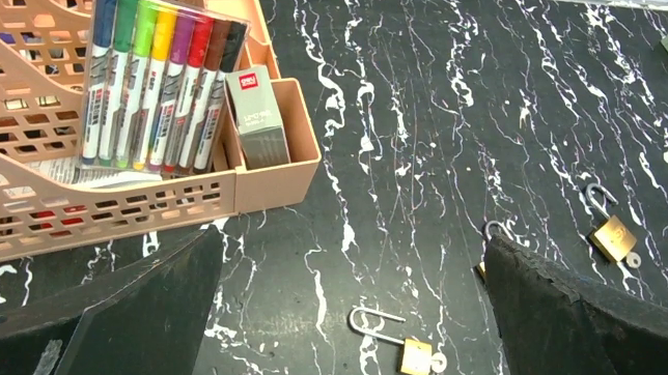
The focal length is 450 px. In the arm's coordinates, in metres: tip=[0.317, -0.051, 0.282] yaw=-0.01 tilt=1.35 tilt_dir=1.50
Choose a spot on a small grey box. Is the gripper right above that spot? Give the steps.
Small grey box: pixel (257, 120)
Spot straight below the gripper: (265, 338)
Error right in the picture ≈ -0.031 m
Error up in the picture ≈ 0.131 m
Picture right, in the arm's axes = (cos(yaw), sin(yaw)) = (cos(-0.01), sin(-0.01)) = (1.000, -0.010)
Picture up, in the arm's axes = (-sin(yaw), cos(yaw)) = (0.010, 1.000)
Move = error right × picture right + error up × picture up = -0.031 × (1.000, -0.010) + 0.131 × (0.010, 1.000) = (-0.030, 0.131) m
New position = tip + move = (0.317, -0.051) + (-0.030, 0.131) = (0.287, 0.080) m
Length of the move = √((-0.030)² + 0.131²) = 0.134 m
Lined up (within 0.02 m)? 0.134 ≥ 0.02, so no
